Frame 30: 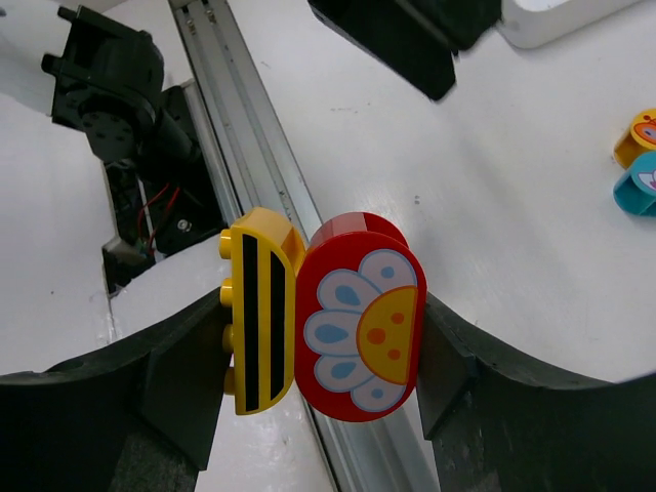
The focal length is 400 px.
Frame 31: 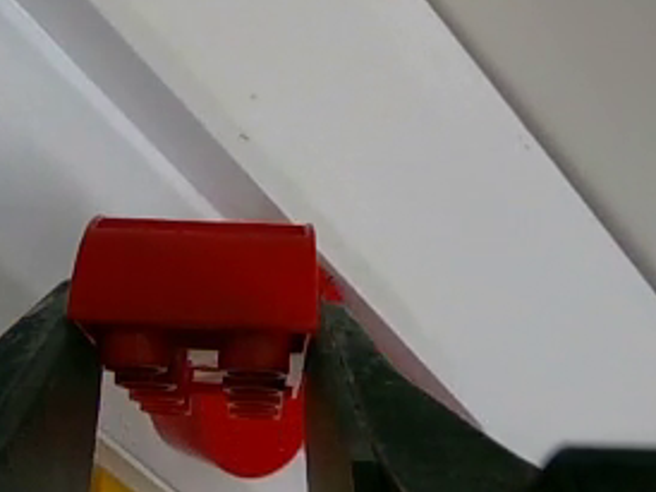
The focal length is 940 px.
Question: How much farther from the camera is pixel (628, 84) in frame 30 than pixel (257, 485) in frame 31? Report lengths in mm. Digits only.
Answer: 51

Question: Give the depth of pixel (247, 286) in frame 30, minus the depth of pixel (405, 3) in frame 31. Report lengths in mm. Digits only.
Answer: -226

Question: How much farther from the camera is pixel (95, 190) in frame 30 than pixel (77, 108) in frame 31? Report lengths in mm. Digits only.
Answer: 169

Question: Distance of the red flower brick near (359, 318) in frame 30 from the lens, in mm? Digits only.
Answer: 118

